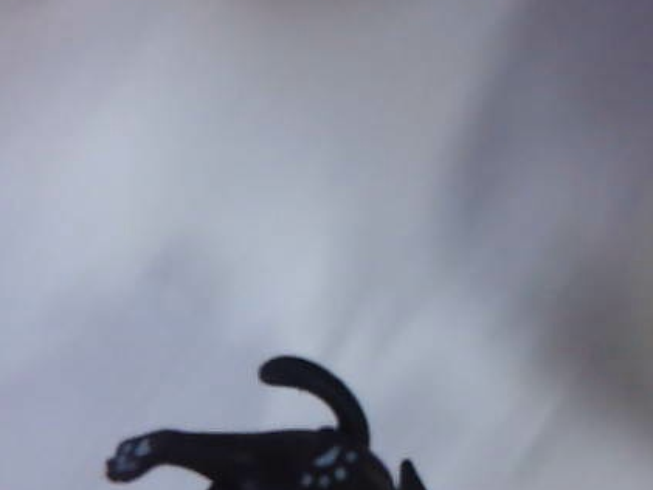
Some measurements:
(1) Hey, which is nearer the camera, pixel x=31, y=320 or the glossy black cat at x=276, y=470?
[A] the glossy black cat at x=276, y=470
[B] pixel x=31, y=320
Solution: [A] the glossy black cat at x=276, y=470
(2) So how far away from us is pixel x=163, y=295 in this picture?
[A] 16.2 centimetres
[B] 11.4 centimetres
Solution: [A] 16.2 centimetres
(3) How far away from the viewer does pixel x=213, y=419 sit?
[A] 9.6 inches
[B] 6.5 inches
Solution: [B] 6.5 inches
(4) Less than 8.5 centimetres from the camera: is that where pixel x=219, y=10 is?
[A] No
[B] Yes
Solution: [A] No
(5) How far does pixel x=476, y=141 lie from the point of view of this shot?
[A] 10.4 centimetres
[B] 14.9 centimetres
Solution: [B] 14.9 centimetres
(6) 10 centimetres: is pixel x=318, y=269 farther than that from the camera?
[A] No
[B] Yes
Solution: [B] Yes
